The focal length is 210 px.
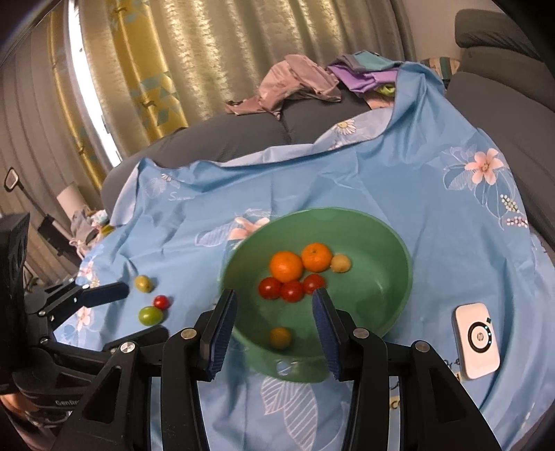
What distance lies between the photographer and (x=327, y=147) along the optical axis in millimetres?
544

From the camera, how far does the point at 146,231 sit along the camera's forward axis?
538 millimetres

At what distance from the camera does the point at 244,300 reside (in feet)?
0.85

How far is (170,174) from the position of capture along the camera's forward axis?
0.56 m

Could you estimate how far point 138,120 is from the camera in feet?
2.83

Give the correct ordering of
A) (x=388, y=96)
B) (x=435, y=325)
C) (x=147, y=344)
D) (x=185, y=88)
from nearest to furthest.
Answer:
(x=147, y=344) < (x=435, y=325) < (x=388, y=96) < (x=185, y=88)

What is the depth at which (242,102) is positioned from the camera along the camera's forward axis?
2.117 feet

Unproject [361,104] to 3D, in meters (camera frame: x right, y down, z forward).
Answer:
(0.268, -0.419, 0.534)

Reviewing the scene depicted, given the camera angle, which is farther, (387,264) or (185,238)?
(185,238)

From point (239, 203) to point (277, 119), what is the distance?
0.31m

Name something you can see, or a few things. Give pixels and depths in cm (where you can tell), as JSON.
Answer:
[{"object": "yellow-green fruit", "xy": [143, 283], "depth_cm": 34.8}, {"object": "green fruit", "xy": [150, 315], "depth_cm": 28.6}, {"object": "green bowl", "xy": [392, 302]}, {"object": "red tomato", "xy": [161, 302], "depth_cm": 31.4}]

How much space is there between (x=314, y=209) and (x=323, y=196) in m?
0.16

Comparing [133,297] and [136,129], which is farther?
[136,129]

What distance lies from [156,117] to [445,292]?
1.25 m

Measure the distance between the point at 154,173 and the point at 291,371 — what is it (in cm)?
70.3

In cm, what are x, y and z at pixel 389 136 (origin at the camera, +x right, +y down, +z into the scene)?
(31.0, -28.1, 48.0)

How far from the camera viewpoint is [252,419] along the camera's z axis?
164mm

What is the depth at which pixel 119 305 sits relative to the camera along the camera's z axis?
1.110 feet
